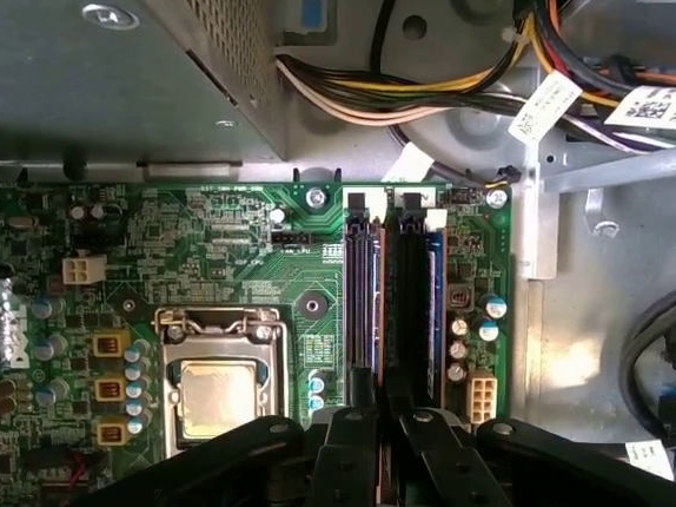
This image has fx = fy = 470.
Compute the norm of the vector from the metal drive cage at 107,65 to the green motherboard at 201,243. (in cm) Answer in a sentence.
The estimated distance from the green motherboard at 201,243 to the metal drive cage at 107,65 is 11.7 cm.

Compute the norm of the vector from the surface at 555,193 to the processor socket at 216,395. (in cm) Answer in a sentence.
The estimated distance from the processor socket at 216,395 to the surface at 555,193 is 16.1 cm.

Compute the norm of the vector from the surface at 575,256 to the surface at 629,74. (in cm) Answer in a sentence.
The estimated distance from the surface at 629,74 to the surface at 575,256 is 7.6 cm.

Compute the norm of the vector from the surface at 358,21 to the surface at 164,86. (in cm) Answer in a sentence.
The estimated distance from the surface at 164,86 to the surface at 358,21 is 12.9 cm.

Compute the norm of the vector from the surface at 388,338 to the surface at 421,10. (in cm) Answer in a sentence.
The estimated distance from the surface at 421,10 to the surface at 388,338 is 13.4 cm.

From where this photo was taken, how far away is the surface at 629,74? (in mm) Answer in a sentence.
From the lens, the surface at 629,74 is about 169 mm away.

